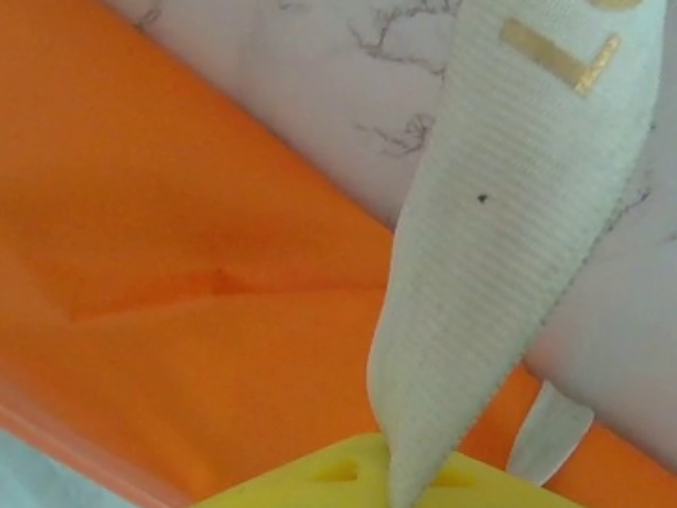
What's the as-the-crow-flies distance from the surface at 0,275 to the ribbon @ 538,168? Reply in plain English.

The distance of the surface at 0,275 from the ribbon @ 538,168 is about 15.9cm.

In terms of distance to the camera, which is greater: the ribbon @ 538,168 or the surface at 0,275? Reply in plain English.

In terms of distance to the camera, between the ribbon @ 538,168 and the surface at 0,275 the larger belongs to the surface at 0,275.

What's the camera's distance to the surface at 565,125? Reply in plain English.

The scene depth at the surface at 565,125 is 5.9cm.

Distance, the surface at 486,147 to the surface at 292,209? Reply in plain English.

The distance from the surface at 486,147 to the surface at 292,209 is 13.1cm.

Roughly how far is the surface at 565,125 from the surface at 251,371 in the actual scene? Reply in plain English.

In the real scene, the surface at 565,125 and the surface at 251,371 are separated by 13.5cm, point to point.

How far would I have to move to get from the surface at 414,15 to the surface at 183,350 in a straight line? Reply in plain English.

A string stretched from the surface at 414,15 to the surface at 183,350 would measure 9.6cm.

